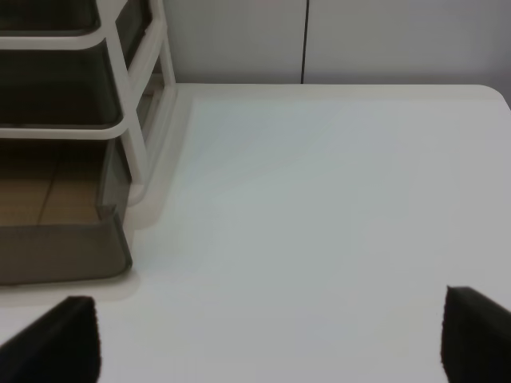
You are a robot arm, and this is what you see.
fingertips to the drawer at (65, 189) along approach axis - 0.34m
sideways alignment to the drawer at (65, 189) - left: 0.18m
